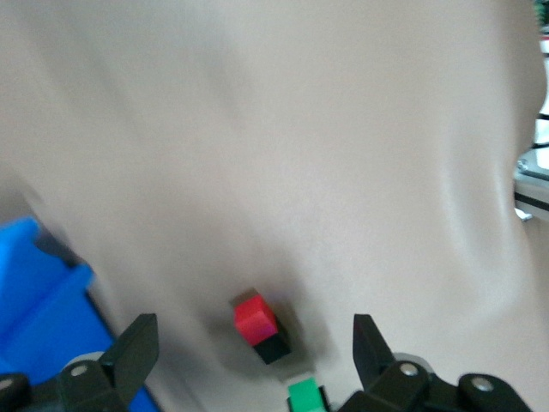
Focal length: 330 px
Input: Tell me how the hand must move, in its own frame, to be at the black cube at (273,348). Reply in plain English.
Output: Using the gripper's own axes, the move from the fingertips to the black cube at (273,348) is 0.6 cm to the right, 10.2 cm down and 18.2 cm forward.
